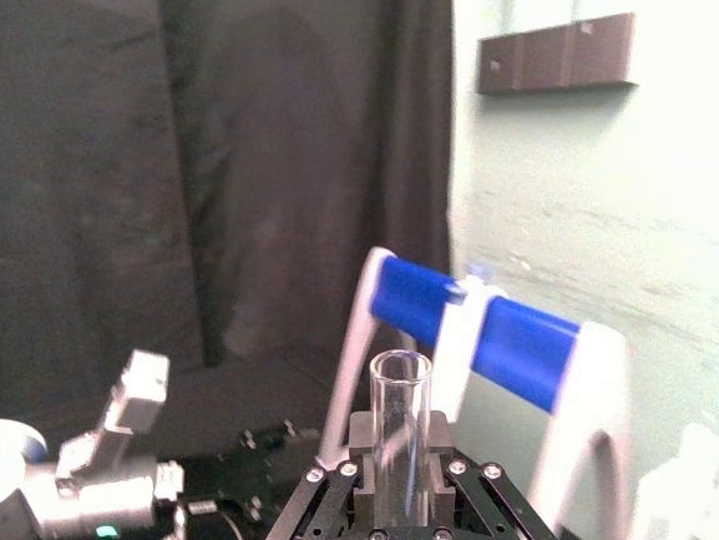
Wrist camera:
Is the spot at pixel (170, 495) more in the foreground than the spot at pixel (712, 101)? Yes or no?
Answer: yes
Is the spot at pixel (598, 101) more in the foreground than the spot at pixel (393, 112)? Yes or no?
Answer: yes
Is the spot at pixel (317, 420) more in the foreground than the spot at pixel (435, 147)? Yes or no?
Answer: yes
